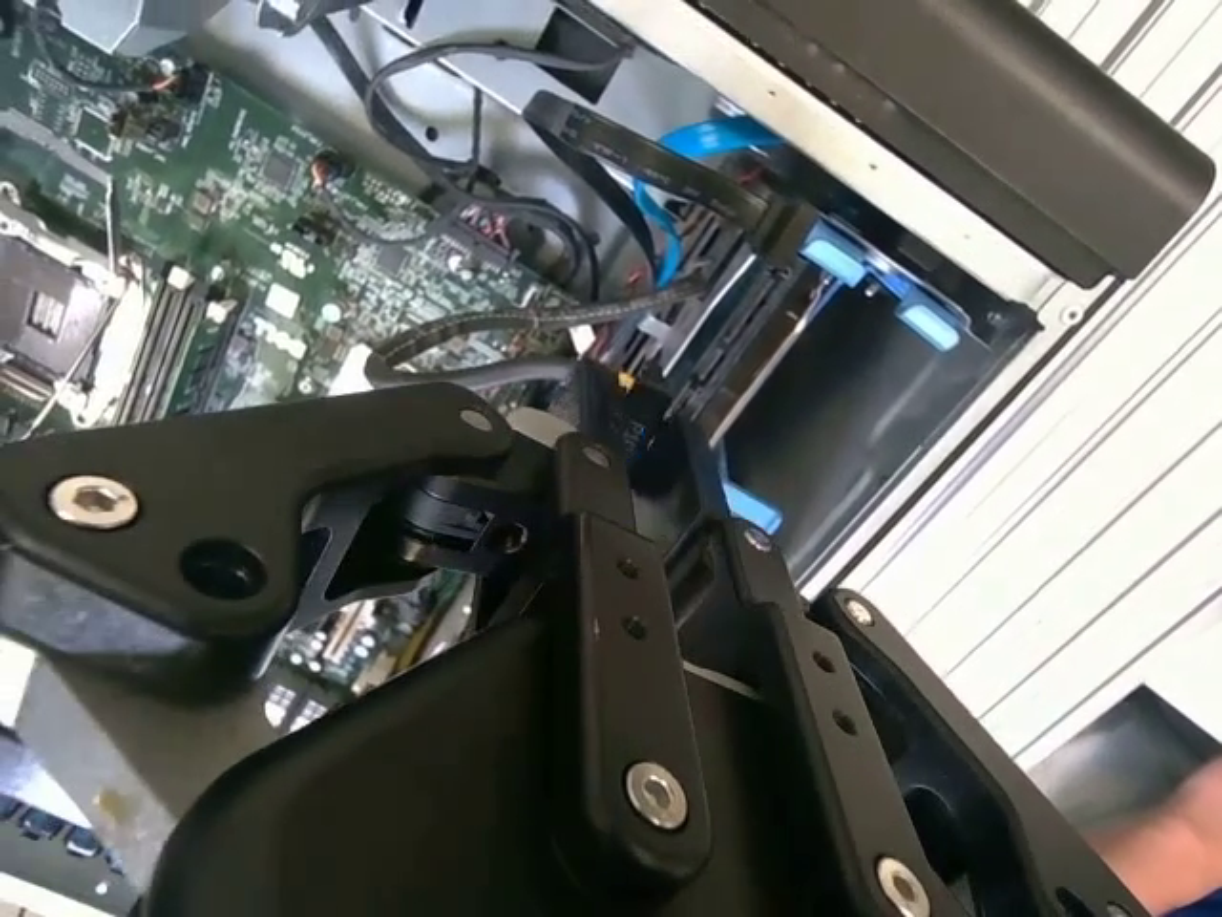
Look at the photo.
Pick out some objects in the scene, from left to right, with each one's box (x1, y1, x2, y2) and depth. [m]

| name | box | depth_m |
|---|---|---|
| green motherboard | [0, 27, 563, 422] | 0.349 |
| black cable | [365, 42, 626, 300] | 0.226 |
| black cable | [523, 92, 769, 227] | 0.149 |
| black cable | [531, 124, 659, 288] | 0.218 |
| blue cable | [634, 117, 783, 288] | 0.177 |

